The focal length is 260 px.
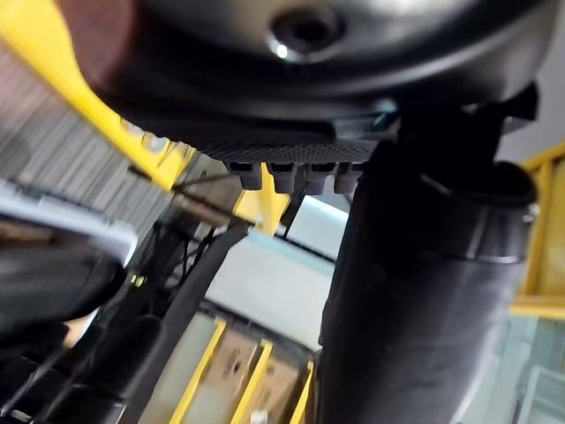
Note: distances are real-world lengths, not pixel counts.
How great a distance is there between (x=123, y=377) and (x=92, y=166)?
1.297m

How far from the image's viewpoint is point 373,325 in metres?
0.052

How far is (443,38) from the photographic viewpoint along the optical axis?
0.039 m

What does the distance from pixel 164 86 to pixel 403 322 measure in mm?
61

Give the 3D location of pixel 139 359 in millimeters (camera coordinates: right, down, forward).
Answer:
(-67, 58, 114)

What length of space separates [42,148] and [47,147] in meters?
0.015

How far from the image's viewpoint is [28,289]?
1.098ft

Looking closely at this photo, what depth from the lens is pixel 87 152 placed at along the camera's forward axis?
41.15 inches

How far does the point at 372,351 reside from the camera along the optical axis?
0.174ft

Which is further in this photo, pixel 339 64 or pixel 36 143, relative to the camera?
pixel 36 143

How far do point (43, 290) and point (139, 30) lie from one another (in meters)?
0.465

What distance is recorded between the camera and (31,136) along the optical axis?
80.7 cm

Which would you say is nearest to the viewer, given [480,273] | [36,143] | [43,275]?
[480,273]

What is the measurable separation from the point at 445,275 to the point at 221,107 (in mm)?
50

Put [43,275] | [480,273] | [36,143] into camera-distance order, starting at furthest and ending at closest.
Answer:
[36,143]
[43,275]
[480,273]

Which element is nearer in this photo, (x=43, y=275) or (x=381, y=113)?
(x=381, y=113)

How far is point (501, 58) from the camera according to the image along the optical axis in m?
0.040

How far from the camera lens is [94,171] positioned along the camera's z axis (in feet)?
3.693

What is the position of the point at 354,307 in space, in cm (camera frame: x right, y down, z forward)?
(1.2, 1.7, 5.5)

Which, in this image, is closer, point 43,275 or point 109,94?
point 109,94

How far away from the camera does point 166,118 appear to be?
0.054m

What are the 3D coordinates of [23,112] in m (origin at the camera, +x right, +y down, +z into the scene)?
(-0.790, -0.330, 0.752)
